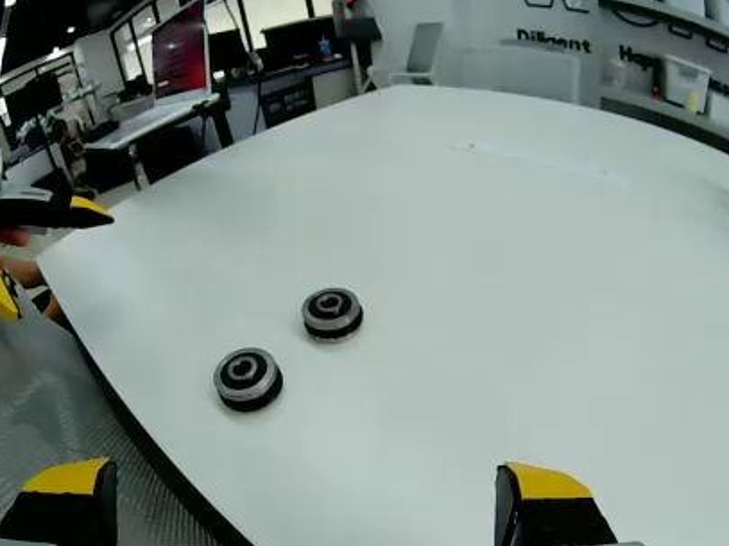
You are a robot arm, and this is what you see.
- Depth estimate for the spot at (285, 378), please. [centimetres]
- 23.9 centimetres
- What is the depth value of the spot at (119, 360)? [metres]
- 0.258 metres
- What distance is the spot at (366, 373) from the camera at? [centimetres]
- 24.0 centimetres
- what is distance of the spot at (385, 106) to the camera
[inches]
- 34.6 inches
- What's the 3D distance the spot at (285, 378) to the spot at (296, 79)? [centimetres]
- 235.4 centimetres
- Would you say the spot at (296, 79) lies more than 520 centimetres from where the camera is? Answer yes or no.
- no
